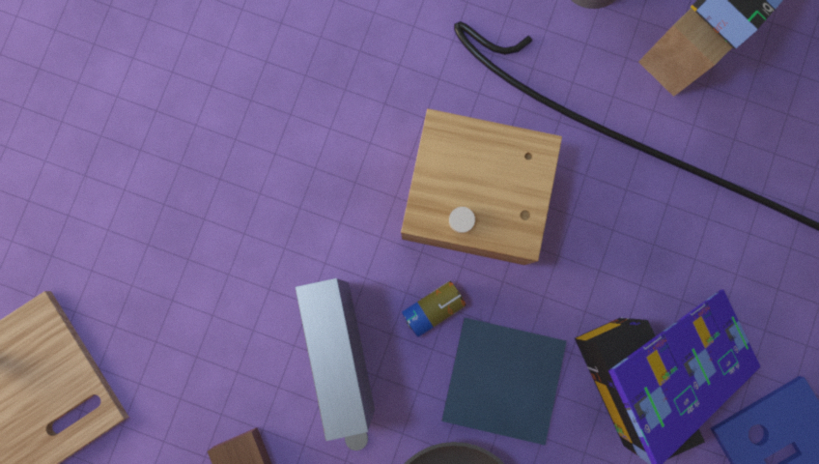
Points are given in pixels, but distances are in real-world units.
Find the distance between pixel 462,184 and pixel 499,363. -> around 163 millimetres
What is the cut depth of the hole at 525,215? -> around 5 millimetres
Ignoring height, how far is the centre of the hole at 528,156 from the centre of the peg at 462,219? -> around 74 millimetres
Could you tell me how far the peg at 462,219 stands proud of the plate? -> around 8 millimetres
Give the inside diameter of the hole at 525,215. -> around 8 millimetres
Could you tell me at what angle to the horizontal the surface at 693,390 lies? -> around 40 deg
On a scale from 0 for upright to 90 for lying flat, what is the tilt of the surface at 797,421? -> around 90 deg
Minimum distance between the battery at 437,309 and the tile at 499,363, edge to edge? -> around 10 millimetres
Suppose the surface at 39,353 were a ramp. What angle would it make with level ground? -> around 0 deg
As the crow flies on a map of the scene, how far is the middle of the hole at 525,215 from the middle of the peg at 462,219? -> around 50 millimetres
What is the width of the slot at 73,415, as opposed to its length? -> around 12 millimetres
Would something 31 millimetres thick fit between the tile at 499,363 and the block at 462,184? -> yes
